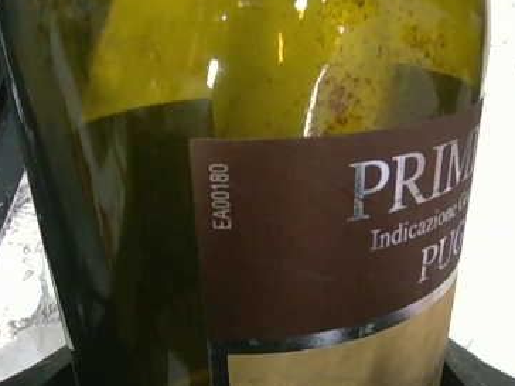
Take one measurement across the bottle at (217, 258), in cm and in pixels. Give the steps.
True size ≈ 6.2 cm
Edge pixels: (50, 258), (457, 258)
Apparent size = 457 − 50 = 407 px
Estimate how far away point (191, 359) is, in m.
0.075
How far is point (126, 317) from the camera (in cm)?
7.7
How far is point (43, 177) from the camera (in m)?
0.077
